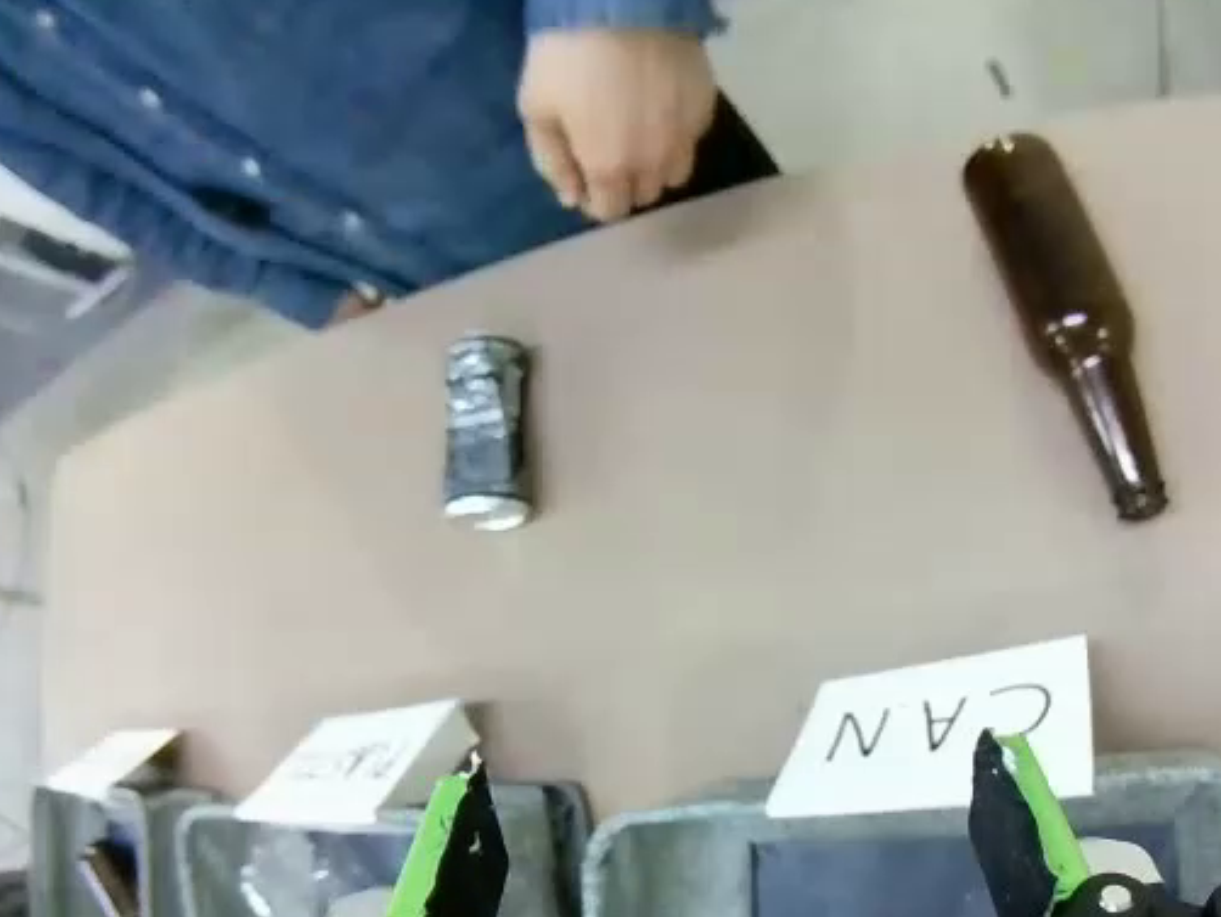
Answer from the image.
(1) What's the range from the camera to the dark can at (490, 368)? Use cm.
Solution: 51.1 cm
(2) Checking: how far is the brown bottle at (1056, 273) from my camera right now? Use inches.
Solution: 14.4 in
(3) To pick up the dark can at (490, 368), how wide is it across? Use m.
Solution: 0.046 m
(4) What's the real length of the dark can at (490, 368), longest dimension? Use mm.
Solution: 116 mm
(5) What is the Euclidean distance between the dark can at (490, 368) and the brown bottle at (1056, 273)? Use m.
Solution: 0.322 m
